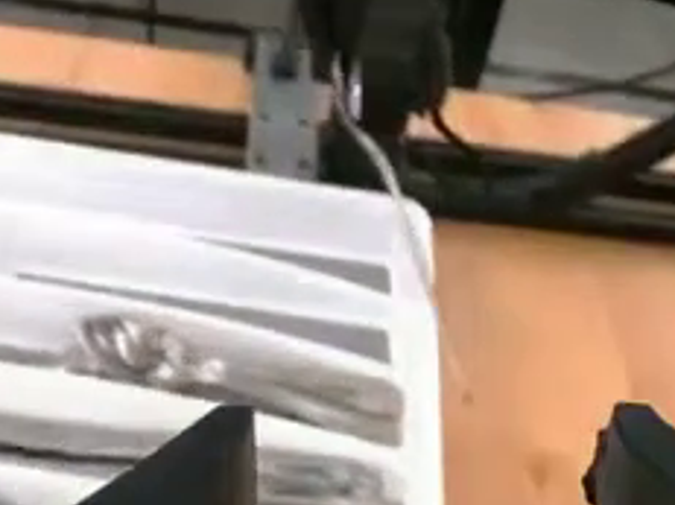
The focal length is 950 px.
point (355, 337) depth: 576 mm
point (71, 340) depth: 513 mm
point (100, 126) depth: 691 mm
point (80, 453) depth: 471 mm
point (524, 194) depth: 691 mm
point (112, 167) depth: 597 mm
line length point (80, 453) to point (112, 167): 199 mm
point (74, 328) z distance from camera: 516 mm
